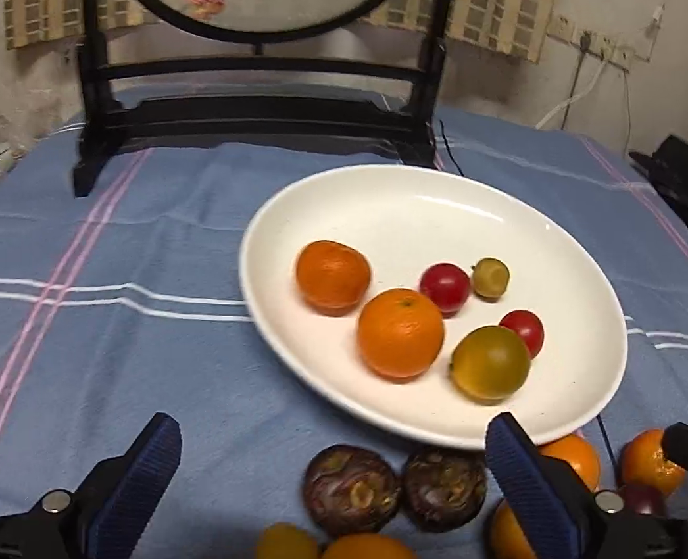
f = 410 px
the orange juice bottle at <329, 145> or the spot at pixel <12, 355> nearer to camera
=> no orange juice bottle in this image
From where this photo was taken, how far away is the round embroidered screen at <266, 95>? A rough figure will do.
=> 37 centimetres
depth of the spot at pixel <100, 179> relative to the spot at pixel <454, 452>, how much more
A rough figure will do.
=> 17 centimetres
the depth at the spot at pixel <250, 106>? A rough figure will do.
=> 37 centimetres
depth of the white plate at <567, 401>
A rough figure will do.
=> 19 centimetres
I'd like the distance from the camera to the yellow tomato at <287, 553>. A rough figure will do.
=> 12 centimetres
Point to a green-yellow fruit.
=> <491, 362>
